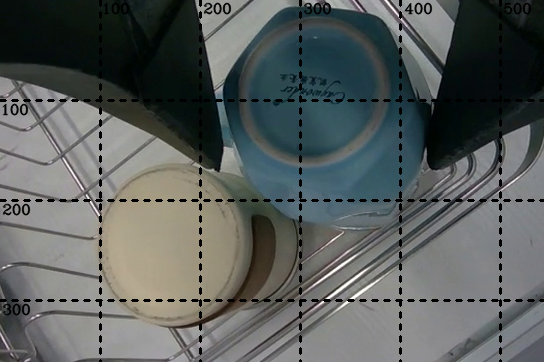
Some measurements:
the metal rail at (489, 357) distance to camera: 244 mm
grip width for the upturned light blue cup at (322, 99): 62 mm
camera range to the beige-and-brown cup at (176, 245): 153 mm
